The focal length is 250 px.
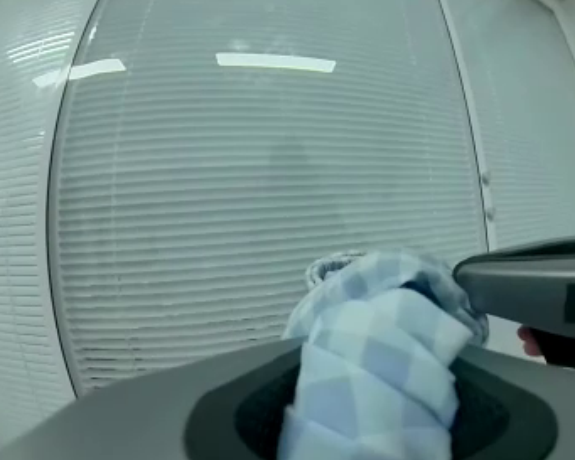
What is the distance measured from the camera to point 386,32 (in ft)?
1.821

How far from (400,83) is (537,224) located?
65.4 centimetres

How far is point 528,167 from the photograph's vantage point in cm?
58.1

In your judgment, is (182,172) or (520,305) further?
(182,172)

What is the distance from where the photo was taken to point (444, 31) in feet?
1.876

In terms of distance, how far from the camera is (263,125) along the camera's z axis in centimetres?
51.8

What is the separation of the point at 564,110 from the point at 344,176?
112.8 cm

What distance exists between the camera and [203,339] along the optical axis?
488mm

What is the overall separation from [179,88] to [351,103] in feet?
1.240

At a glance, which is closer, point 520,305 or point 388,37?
point 520,305

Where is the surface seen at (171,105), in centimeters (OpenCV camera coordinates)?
(-25.1, -24.9, 50.2)

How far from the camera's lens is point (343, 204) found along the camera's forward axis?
20.71 inches

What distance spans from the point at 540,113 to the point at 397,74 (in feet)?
2.203

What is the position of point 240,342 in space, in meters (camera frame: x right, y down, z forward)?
(-0.098, 0.217, 0.491)

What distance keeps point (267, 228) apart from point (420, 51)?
65.2 centimetres

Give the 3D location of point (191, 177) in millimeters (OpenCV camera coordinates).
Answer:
(-189, -98, 502)

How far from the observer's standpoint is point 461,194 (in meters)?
0.554

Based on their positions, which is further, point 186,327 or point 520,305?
point 186,327

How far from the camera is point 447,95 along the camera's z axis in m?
0.564

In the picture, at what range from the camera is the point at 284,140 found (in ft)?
1.708

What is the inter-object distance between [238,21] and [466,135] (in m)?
0.671
